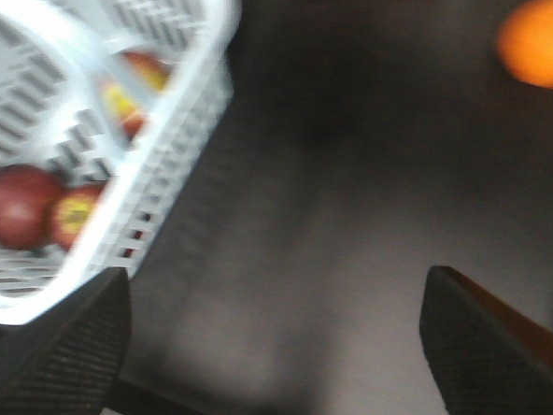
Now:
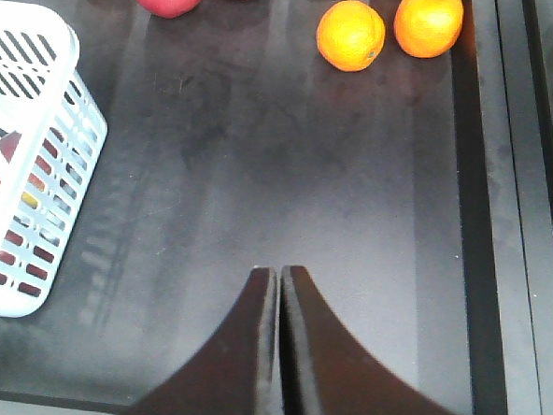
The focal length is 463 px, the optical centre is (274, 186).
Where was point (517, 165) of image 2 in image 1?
out of view
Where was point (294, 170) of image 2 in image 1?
[429, 191]
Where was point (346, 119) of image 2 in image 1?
[507, 142]
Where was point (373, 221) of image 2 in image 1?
[510, 276]
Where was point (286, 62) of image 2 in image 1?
[449, 51]
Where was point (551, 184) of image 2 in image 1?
out of view
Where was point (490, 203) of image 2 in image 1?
out of view
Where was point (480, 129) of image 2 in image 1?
out of view
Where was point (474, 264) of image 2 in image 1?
out of view
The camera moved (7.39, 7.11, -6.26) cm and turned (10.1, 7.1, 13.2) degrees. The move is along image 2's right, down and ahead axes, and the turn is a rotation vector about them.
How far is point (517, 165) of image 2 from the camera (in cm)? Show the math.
Same point in image 1: out of view, so can't triangulate
Depth ~ 41.7 cm
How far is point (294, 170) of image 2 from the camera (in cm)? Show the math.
Same point in image 1: (429, 191)
Lens distortion: small
Corrected for the turn = (429, 191) rotated by (-10.1, -7.1, -13.2) degrees = (376, 243)
Shift in x = 376 - 294 = 82 px
Pixels from centre = 376 - 274 = 102 px
Depth = (focal length * move right - pixels from centre * move ahead) / shift = (463 * 7.39 - 102 * (-6.26)) / 82 = (3421.57 - (-638.52)) / 82 = 4060.09 / 82 = 49.5 cm
